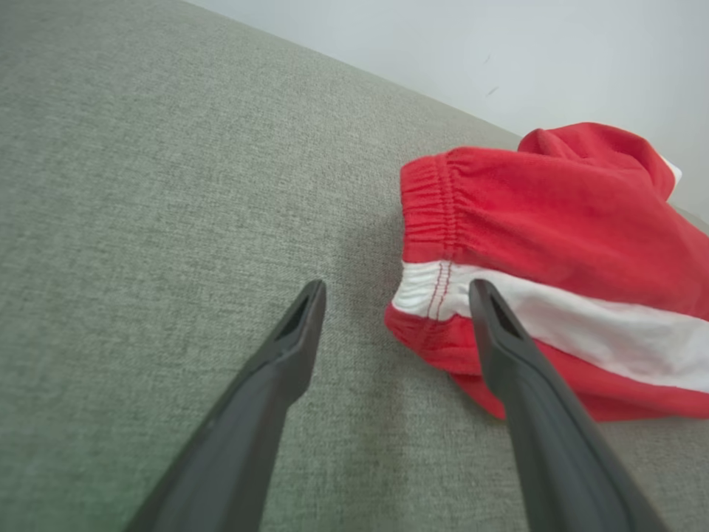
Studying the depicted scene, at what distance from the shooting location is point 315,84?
254 mm

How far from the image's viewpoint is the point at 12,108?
5.74 inches

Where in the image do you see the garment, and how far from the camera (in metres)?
(570, 222), 0.121 metres

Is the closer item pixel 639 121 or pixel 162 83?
pixel 162 83

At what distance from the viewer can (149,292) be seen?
0.12 metres

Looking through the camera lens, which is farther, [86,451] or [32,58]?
[32,58]

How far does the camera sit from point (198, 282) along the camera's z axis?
0.409ft

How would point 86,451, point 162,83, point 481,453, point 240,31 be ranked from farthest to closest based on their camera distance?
point 240,31
point 162,83
point 481,453
point 86,451

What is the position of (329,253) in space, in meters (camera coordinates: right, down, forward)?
(-0.010, -0.005, 0.152)

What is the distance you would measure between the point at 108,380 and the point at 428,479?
0.10m

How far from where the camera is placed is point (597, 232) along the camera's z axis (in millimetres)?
121

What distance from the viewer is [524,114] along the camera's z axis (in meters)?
0.55

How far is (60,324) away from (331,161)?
136 millimetres

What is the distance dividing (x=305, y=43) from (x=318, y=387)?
0.49 m

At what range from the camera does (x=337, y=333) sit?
13.0cm

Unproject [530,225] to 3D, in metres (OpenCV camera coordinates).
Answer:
(0.059, -0.014, 0.116)

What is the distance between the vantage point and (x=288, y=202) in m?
0.16

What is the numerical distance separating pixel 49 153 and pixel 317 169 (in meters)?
0.10
